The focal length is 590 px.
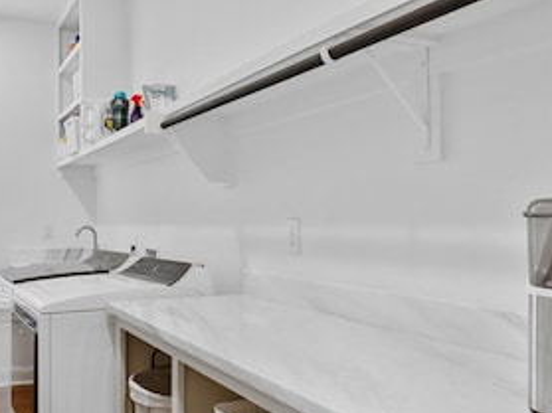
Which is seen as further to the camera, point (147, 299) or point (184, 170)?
point (184, 170)

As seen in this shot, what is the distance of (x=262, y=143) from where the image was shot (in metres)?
2.16

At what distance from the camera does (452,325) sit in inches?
55.3

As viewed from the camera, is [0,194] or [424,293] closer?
[424,293]

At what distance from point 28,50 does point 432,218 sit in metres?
3.53

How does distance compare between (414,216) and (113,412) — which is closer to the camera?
(414,216)

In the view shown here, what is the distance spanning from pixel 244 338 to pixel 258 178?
88cm

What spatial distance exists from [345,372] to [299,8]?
1.31 m

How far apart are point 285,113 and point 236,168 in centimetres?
39

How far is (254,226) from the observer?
220 centimetres

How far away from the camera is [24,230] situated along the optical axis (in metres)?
3.96

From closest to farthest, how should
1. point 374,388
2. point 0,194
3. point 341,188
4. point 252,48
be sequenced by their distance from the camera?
point 374,388
point 341,188
point 252,48
point 0,194

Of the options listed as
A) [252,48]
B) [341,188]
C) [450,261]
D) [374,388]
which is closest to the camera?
[374,388]

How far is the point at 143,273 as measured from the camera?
2454 mm

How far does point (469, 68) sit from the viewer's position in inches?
56.0

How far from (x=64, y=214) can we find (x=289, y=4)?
2686 millimetres

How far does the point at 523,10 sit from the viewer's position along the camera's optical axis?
51.1 inches

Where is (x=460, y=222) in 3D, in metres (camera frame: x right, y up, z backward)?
(0.41, -0.04, -1.44)

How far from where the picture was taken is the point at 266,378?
107cm

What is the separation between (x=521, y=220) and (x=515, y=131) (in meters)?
0.19

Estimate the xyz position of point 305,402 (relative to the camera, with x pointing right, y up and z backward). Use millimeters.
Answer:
(42, -316, -961)

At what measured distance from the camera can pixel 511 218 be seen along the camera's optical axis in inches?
52.3

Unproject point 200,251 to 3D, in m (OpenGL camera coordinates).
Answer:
(-0.34, -0.20, -2.56)
